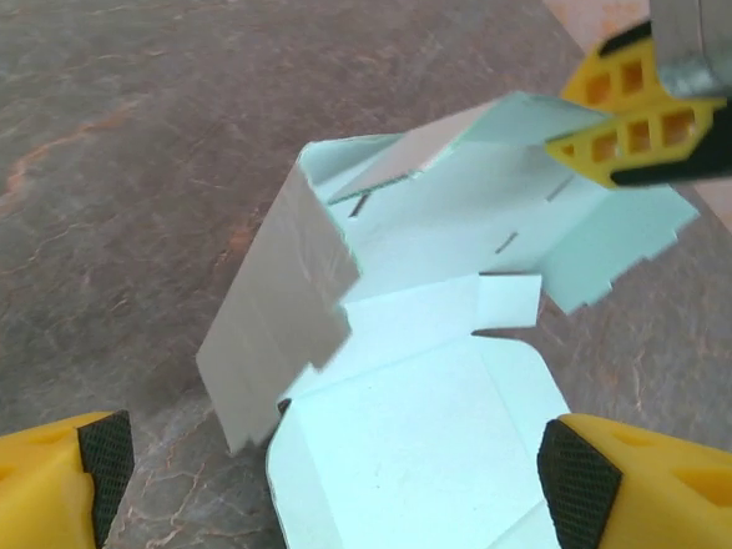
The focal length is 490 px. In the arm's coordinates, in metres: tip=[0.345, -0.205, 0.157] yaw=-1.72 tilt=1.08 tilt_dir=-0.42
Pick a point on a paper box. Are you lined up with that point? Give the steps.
Paper box: pixel (413, 417)
Spot straight below the gripper: (187, 504)
Error right in the image ≈ 0.108 m
Error up in the image ≈ 0.044 m
Image right, in the arm's axes = (cos(yaw), sin(yaw)) = (cos(-1.72), sin(-1.72)) = (-0.149, -0.989)
Image up, in the arm's axes = (-sin(yaw), cos(yaw)) = (0.989, -0.149)
Move = error right × image right + error up × image up = 0.108 × (-0.149, -0.989) + 0.044 × (0.989, -0.149) = (0.027, -0.113) m
Goal = tip + move = (0.345, -0.205) + (0.027, -0.113) = (0.372, -0.318) m
Distance to move = √(0.027² + (-0.113)²) = 0.116 m
Lined up (within 0.02 m)? 0.116 ≥ 0.02, so no
